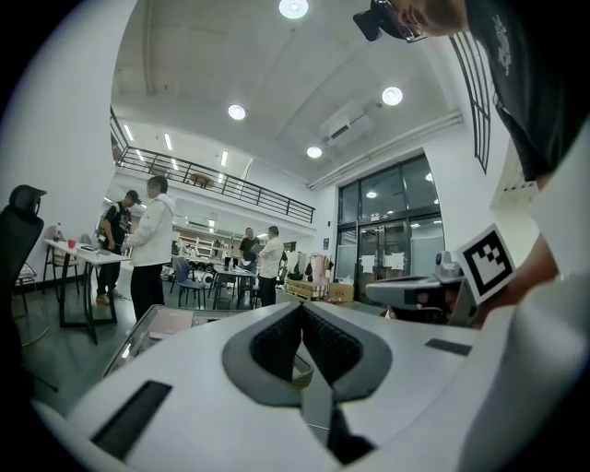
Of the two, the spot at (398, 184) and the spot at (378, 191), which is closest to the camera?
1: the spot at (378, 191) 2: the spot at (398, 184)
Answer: 2: the spot at (398, 184)
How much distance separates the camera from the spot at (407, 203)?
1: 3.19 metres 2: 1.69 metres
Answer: 1: 3.19 metres
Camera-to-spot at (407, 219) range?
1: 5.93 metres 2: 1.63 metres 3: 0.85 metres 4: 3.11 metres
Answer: 4: 3.11 metres
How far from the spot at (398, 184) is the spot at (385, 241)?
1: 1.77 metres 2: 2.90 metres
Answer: 1: 1.77 metres
